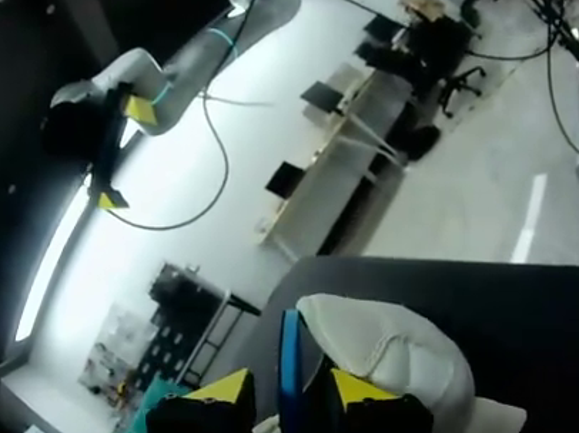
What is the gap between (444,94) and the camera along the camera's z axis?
96.65 inches

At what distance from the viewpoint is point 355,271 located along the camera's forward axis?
0.411m

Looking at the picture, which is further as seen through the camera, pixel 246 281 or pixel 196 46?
pixel 246 281

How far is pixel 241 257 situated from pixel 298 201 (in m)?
0.838

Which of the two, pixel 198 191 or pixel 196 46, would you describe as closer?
pixel 196 46

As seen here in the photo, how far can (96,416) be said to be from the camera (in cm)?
247.4

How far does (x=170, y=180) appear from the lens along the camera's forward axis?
2919mm

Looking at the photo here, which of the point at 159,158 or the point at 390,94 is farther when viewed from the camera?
the point at 390,94

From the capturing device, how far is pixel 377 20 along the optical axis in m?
3.537

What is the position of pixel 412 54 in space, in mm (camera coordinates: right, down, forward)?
(1219, -1681, 2556)

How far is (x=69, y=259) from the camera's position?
267.1 cm

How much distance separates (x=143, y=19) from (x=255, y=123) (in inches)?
74.34

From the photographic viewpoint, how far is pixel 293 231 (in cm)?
316.4

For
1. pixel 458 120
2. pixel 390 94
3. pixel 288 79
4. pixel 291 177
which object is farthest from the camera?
pixel 390 94

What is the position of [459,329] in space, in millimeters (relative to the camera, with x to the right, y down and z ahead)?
(120, 76, 176)

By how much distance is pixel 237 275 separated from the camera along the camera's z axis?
292.9 centimetres

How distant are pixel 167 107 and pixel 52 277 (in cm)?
337.4

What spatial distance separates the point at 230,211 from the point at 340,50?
2.504 m

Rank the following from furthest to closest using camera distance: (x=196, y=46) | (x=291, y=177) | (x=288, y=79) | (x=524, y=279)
(x=288, y=79) > (x=291, y=177) > (x=196, y=46) > (x=524, y=279)

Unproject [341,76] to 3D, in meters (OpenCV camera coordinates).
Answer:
(0.628, -1.755, 3.409)

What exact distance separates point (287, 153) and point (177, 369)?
243.0 cm

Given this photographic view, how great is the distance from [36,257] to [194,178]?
183.8cm

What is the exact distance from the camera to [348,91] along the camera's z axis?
10.879 feet
